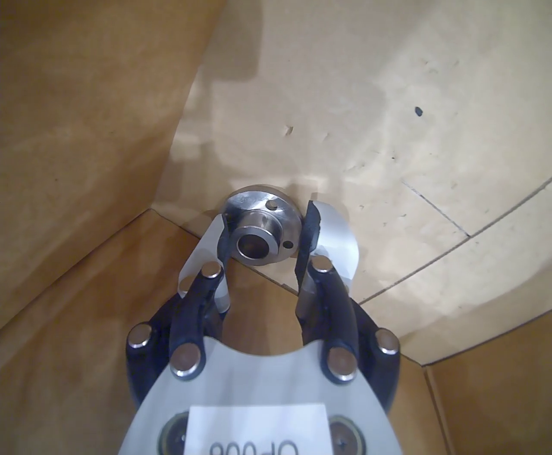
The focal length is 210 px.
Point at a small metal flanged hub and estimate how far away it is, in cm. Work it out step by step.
Location: (265, 223)
Opposite edges: (253, 186), (273, 262)
Size in pixels = sqrt((273 - 253)**2 + (262 - 186)**2) = 79 px
Real size ~ 4.6 cm
Distance = focal length * real size / size in pixels = 210 * 4.6 / 79 = 12.2 cm
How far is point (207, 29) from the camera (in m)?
0.080
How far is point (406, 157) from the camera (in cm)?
10.0
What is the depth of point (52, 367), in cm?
7.0
